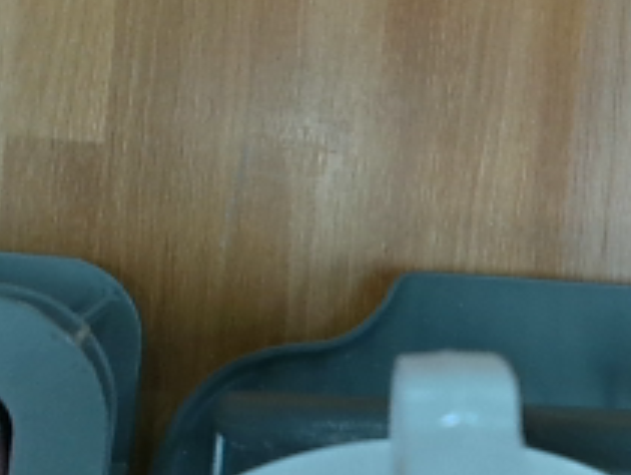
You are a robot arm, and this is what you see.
Would you say the spot at (x=241, y=142) sits under 51 cm away from the camera? Answer yes or no. Yes.
From the viewpoint of this shot, is the spot at (x=301, y=103) under 70 cm away? Answer yes or no. Yes.
Give me the depth of the spot at (x=473, y=187). No need to be exact. Use a full sentence. The image puts the spot at (x=473, y=187) at a depth of 29 cm.
I want to know how far the spot at (x=317, y=127) is from the camera. No need to be exact. Use a full sentence. In camera coordinates, the spot at (x=317, y=127) has a depth of 29 cm.
Determine whether the spot at (x=310, y=226) is located at a distance greater than 18 cm from the camera. Answer yes or no. Yes.
